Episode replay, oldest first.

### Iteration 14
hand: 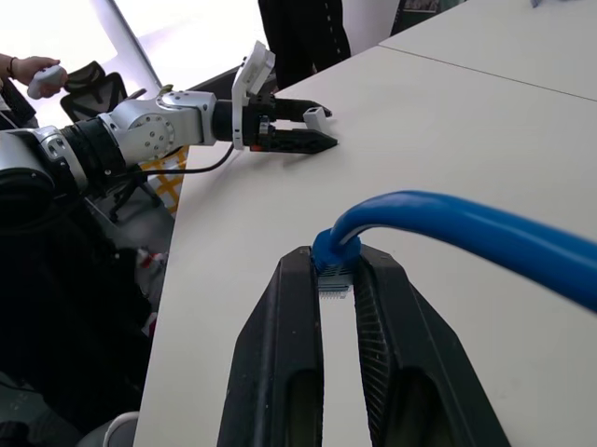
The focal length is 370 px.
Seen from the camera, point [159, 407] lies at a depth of 0.22 m.

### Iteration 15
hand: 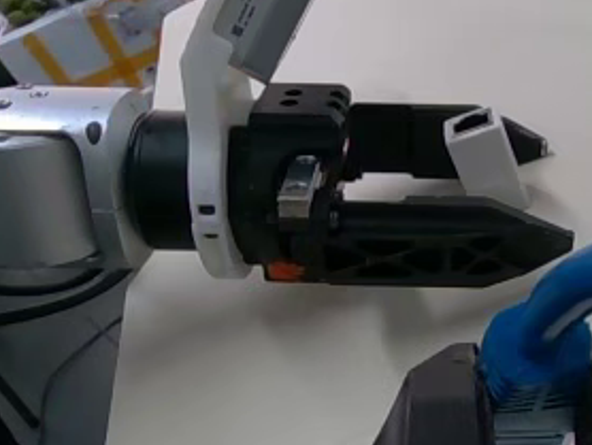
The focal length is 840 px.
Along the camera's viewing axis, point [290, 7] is 0.24 m out.
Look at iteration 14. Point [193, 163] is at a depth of 0.52 m.

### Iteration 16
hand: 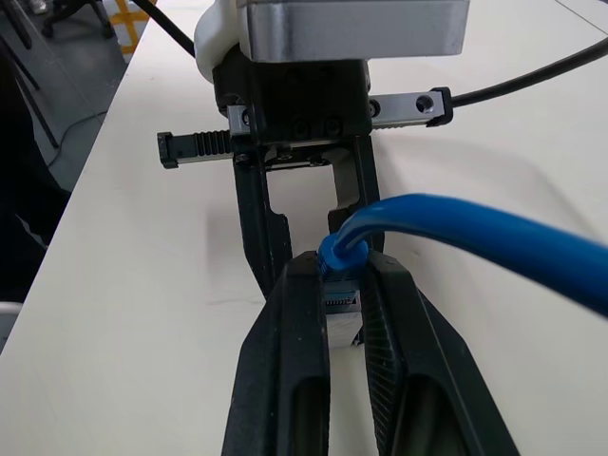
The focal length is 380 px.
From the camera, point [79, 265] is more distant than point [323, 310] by 0.10 m.
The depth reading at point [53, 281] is 0.16 m.
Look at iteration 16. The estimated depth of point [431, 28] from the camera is 0.07 m.

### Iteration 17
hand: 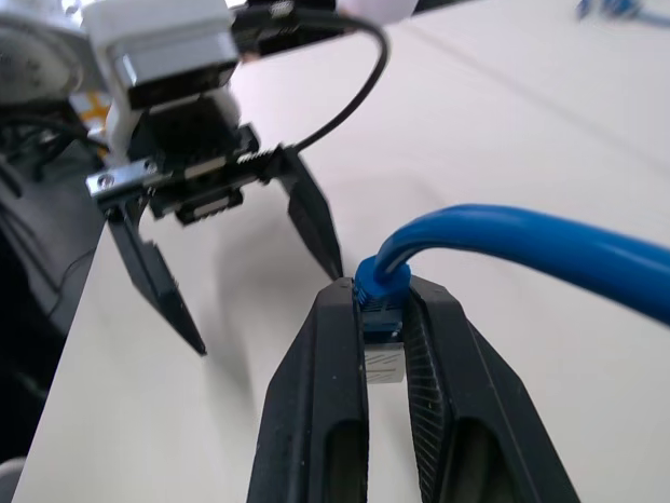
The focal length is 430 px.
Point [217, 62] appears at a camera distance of 0.14 m.
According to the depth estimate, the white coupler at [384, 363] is 0.10 m from the camera.
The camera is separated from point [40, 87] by 0.23 m.
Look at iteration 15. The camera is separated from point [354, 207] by 0.26 m.
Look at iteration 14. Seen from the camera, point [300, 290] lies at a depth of 0.07 m.
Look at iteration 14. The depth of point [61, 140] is 0.34 m.
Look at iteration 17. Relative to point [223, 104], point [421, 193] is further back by 0.12 m.
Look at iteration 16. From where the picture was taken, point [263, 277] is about 0.12 m away.
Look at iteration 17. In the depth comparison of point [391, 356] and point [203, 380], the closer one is point [391, 356].
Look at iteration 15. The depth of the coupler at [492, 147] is 0.27 m.
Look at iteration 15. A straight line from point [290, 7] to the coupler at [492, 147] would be 0.08 m long.
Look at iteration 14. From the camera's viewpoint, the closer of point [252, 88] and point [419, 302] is point [419, 302].
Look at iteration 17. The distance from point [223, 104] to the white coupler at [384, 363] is 0.14 m.
